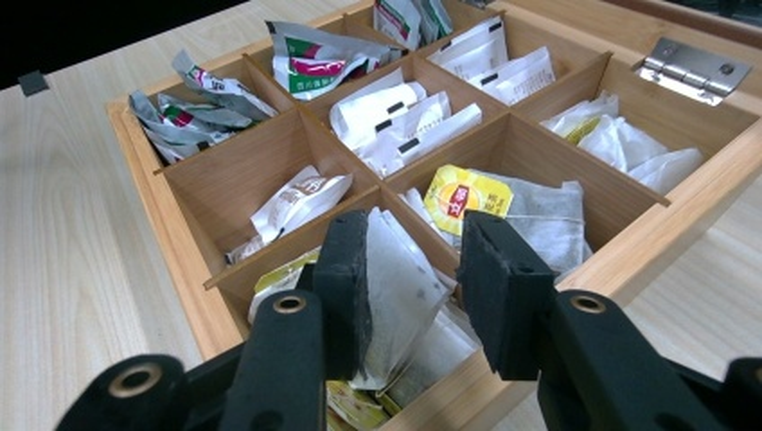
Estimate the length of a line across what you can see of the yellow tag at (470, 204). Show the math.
Actual span ≈ 3.1 cm
Opposite edges: (429, 191), (504, 216)
Span in pixels = √((504 − 429)² + (216 − 191)²) = 79 px
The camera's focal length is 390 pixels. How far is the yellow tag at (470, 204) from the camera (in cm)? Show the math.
Depth = focal length × actual span / span in pixels = 390 × 3.1 / 79 = 15.3 cm
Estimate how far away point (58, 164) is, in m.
0.30
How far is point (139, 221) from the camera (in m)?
0.25
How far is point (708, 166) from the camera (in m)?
0.14
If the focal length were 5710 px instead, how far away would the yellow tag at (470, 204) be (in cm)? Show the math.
Depth = focal length × actual span / span in pixels = 5710 × 3.1 / 79 = 224.1 cm
